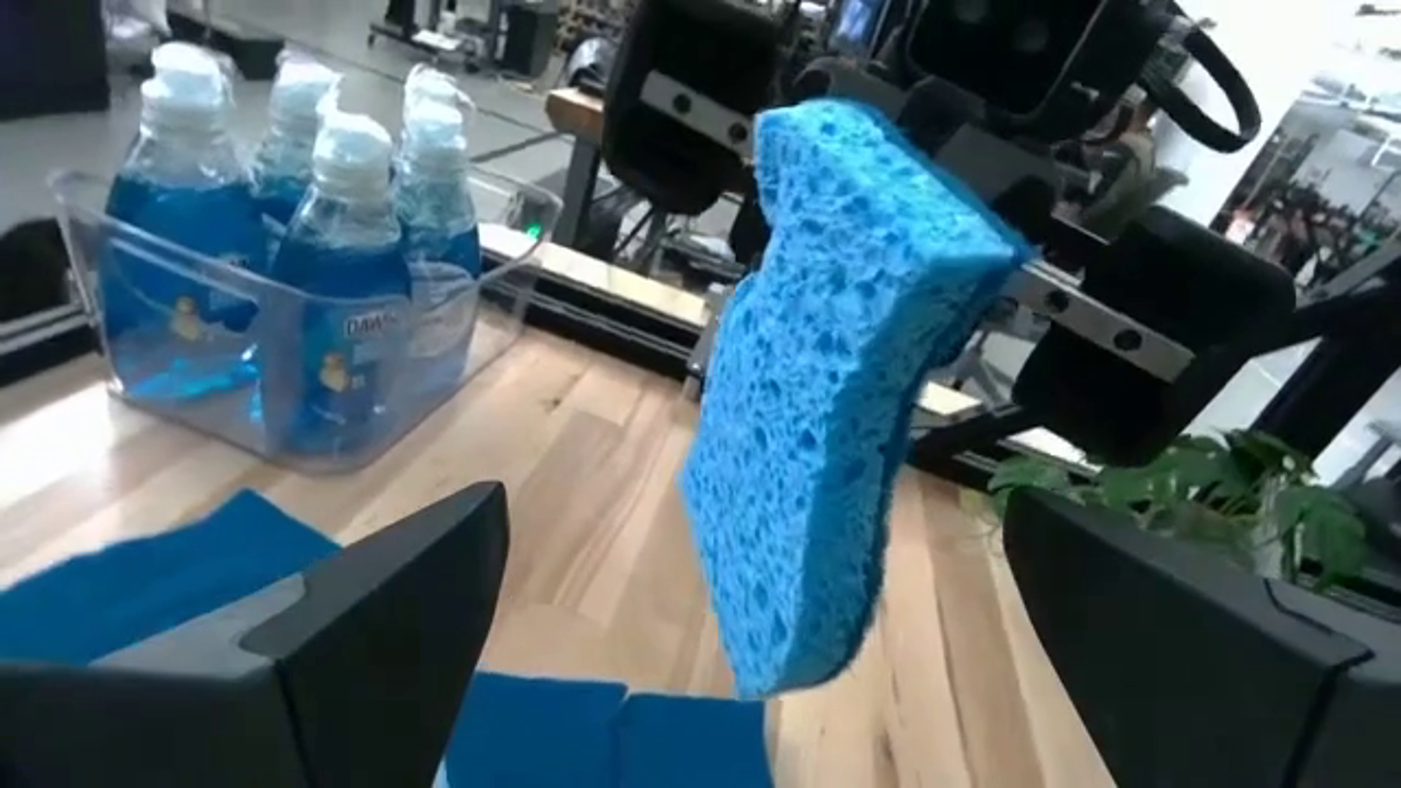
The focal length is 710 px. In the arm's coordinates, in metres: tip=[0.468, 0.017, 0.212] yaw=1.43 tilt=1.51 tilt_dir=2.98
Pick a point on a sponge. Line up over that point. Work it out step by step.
Sponge: at (892, 255)
Going straight down, the gripper lands at: (770, 524)
Error right in the picture: about 0.001 m
Error up in the picture: about 0.001 m
Picture right, in the arm's axes = (cos(yaw), sin(yaw)) = (cos(1.43), sin(1.43)) = (0.140, 0.990)
Picture up, in the arm's axes = (-sin(yaw), cos(yaw)) = (-0.990, 0.140)
Move = error right * picture right + error up * picture up = 0.001 * (0.140, 0.990) + 0.001 * (-0.990, 0.140) = (-0.001, 0.001) m
Target = tip + move = (0.468, 0.017) + (-0.001, 0.001) = (0.467, 0.018) m
Distance to move = sqrt((-0.001)^2 + 0.001^2) = 0.001 m
Lined up before the move (within 0.02 m)? 0.001 < 0.02, so yes
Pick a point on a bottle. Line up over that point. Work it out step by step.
Bottle: at (333, 360)
Going straight down, the gripper lands at: (770, 524)
Error right in the picture: about -0.161 m
Error up in the picture: about 0.225 m
Picture right, in the arm's axes = (cos(yaw), sin(yaw)) = (cos(1.43), sin(1.43)) = (0.140, 0.990)
Picture up, in the arm's axes = (-sin(yaw), cos(yaw)) = (-0.990, 0.140)
Move = error right * picture right + error up * picture up = -0.161 * (0.140, 0.990) + 0.225 * (-0.990, 0.140) = (-0.245, -0.128) m
Target = tip + move = (0.468, 0.017) + (-0.245, -0.128) = (0.223, -0.111) m
Distance to move = sqrt((-0.245)^2 + (-0.128)^2) = 0.276 m
Lined up before the move (within 0.02 m)? 0.276 >= 0.02, so no
